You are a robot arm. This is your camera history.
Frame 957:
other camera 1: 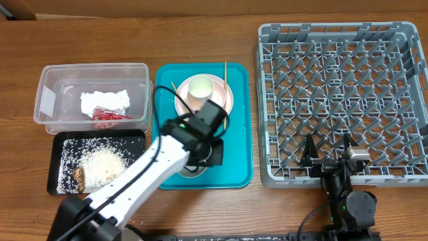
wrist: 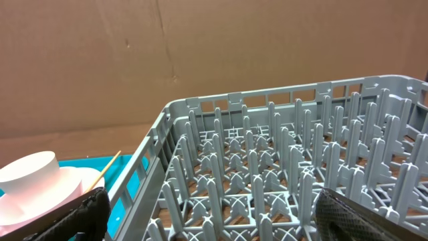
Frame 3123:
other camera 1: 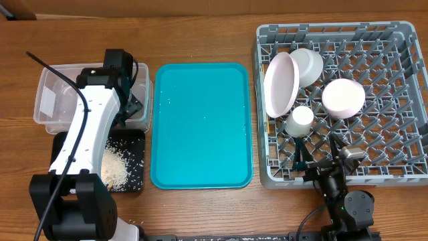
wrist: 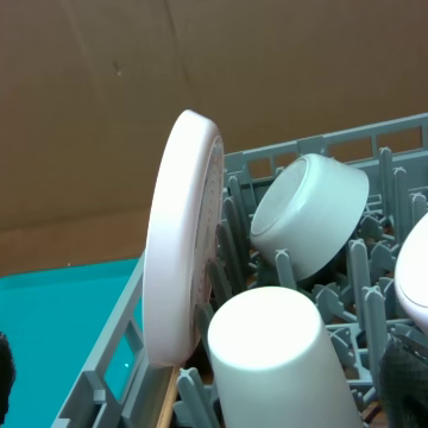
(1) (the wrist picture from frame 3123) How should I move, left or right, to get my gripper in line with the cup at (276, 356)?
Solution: Right, no doubt.
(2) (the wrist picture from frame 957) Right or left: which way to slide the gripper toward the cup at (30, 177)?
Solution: The answer is left.
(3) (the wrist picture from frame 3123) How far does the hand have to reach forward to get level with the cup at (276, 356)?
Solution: Around 56 mm forward.
